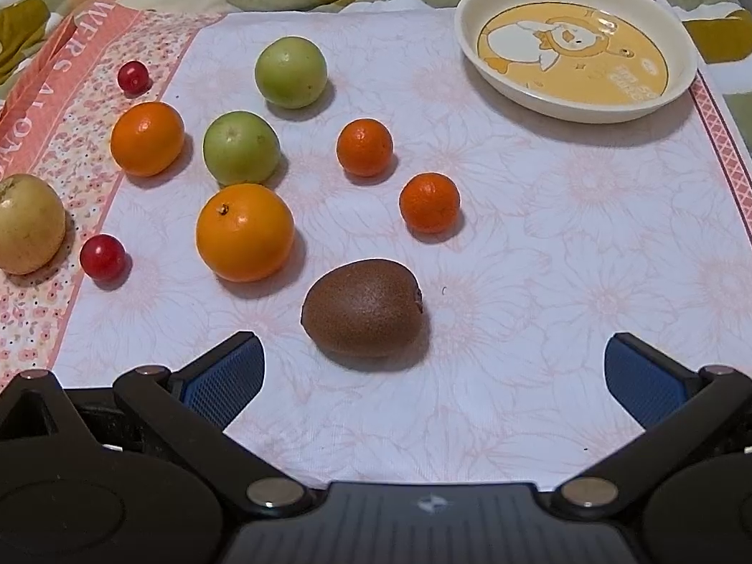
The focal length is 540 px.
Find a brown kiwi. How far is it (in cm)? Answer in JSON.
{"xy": [362, 308], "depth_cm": 25.8}
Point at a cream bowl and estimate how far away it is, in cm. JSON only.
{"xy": [681, 85], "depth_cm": 35.9}
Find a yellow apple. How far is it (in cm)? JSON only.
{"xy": [20, 222], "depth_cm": 28.1}
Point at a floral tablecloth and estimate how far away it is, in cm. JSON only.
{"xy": [603, 271], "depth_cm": 30.8}
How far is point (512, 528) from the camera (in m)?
0.050
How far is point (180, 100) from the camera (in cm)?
41.3
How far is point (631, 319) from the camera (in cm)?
28.8
